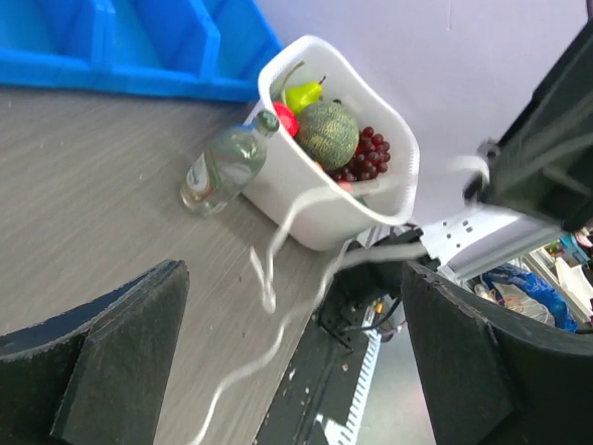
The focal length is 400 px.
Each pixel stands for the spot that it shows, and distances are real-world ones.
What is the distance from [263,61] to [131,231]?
39.3 centimetres

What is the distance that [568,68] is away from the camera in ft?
0.635

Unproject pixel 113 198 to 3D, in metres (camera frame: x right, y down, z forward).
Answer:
(-0.209, -0.027, 0.452)

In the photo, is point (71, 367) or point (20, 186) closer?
point (71, 367)

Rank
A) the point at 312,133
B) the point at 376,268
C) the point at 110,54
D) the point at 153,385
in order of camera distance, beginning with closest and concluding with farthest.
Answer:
the point at 153,385 < the point at 110,54 < the point at 376,268 < the point at 312,133

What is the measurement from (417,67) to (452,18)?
0.095 metres

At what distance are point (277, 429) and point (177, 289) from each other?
36.5cm

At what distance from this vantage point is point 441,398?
106 mm

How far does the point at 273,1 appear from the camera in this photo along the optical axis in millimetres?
731

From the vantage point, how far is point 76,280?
1.256 ft

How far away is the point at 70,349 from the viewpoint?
7.2 centimetres

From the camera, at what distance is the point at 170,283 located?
0.129 meters

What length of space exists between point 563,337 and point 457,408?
0.034 metres

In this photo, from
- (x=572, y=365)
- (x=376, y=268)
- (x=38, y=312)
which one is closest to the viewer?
(x=572, y=365)

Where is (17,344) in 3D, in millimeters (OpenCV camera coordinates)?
(-49, 22, 70)

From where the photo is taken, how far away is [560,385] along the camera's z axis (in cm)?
5.8

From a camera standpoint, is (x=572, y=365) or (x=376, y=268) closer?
(x=572, y=365)

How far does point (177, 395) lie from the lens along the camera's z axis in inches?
15.33

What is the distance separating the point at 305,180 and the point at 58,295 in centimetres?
30.0

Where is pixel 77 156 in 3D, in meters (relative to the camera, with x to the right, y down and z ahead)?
(-0.249, -0.075, 0.448)

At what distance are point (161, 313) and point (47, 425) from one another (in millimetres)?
54

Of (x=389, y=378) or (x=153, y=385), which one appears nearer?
(x=153, y=385)

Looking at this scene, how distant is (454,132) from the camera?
0.740 m
